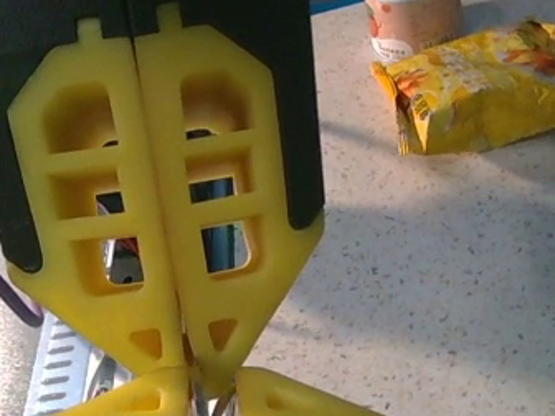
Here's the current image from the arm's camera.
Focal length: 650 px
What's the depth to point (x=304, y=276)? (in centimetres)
41.1

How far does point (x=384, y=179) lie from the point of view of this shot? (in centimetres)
45.2

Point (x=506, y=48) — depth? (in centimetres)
46.3

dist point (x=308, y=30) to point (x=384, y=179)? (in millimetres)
363

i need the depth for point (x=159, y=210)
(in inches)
3.9

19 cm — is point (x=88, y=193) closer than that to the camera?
yes

